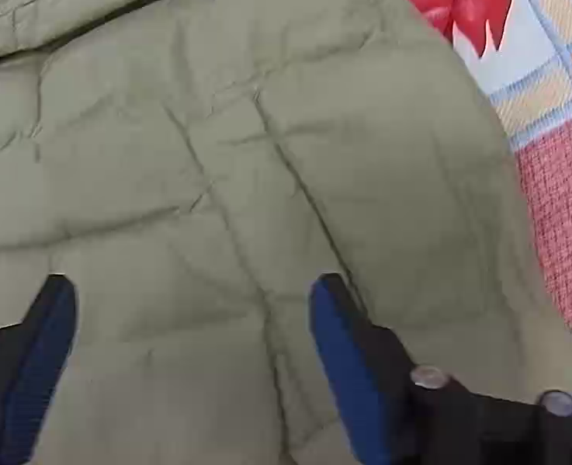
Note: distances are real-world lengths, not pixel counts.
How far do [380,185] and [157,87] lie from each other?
11.5cm

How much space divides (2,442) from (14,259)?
18.3 centimetres

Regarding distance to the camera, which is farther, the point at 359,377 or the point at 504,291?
the point at 504,291

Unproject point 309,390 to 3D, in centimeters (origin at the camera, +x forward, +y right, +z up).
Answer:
(19.0, 1.1, -6.5)

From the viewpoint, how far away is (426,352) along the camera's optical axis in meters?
0.19

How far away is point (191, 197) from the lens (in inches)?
8.28

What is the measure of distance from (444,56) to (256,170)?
0.324ft

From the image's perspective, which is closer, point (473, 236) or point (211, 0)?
point (473, 236)

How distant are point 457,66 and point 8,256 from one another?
236 mm

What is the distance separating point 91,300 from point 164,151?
0.255 feet

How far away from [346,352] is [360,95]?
13.6cm

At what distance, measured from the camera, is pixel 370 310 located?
19.4cm

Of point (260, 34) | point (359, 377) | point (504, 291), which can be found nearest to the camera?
point (359, 377)

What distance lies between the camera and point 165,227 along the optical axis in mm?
209

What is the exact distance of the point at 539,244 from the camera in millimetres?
203

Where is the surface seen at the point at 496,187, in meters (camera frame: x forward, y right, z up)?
(0.183, 0.087, 0.015)

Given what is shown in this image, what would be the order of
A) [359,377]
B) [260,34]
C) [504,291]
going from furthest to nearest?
[260,34] > [504,291] > [359,377]

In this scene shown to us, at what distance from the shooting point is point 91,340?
0.671 feet

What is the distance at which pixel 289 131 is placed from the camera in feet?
0.68

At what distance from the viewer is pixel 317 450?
0.18 metres

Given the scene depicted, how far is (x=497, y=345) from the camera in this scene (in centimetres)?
18.1

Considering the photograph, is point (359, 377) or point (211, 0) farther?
point (211, 0)

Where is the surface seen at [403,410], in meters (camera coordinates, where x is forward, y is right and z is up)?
(0.077, 0.021, -0.031)
